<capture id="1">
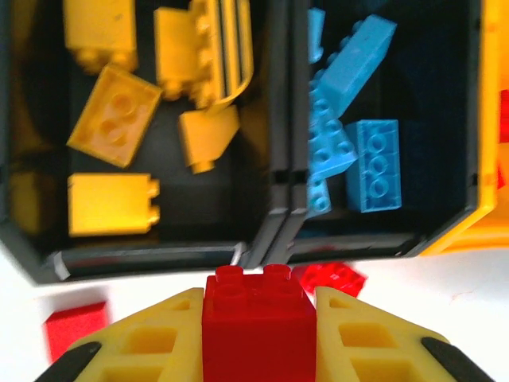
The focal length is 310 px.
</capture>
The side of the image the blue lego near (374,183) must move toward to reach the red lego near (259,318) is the left.
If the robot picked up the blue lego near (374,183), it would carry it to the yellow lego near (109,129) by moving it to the left in the frame.
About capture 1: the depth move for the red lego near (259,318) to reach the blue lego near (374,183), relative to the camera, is farther
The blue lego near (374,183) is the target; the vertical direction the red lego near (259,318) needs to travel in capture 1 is up.
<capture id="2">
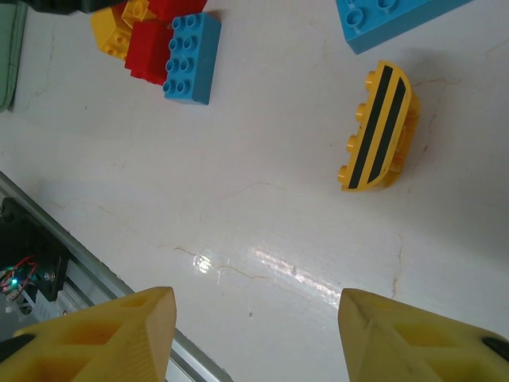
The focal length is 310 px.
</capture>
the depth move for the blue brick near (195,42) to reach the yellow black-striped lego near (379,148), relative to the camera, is closer
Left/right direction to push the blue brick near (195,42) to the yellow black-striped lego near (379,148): right.
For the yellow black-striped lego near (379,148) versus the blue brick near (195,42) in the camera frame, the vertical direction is down.
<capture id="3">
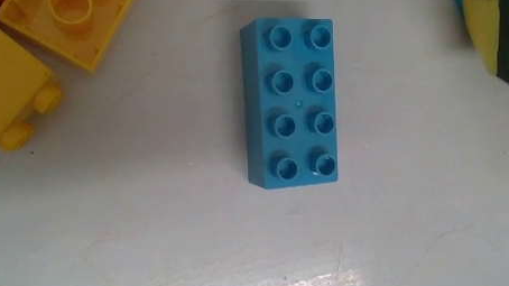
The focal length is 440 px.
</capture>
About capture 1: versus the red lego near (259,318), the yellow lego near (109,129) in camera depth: farther
